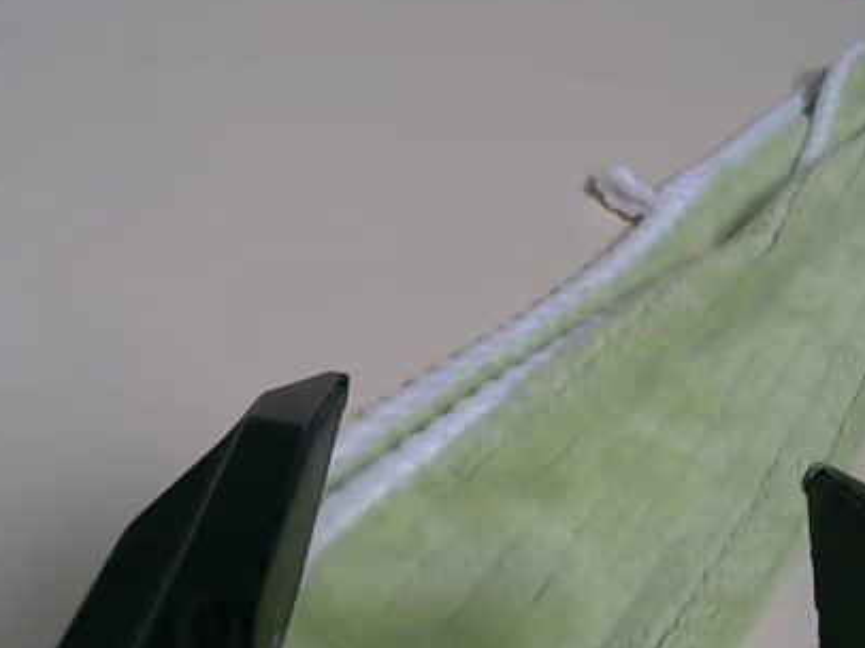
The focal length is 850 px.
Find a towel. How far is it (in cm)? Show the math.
Pixel: (661, 461)
Edges: (404, 388), (759, 612)
Size in pixels = √((759 − 404)² + (612 − 388)²) = 420 px
Physical size ≈ 12.1 cm
Distance from the camera = focal length × physical size ÷ size in pixels = 850 × 12.1 ÷ 420 = 24.5 cm
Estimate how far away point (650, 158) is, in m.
0.332
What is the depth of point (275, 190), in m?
0.258
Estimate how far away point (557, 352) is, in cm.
25.4
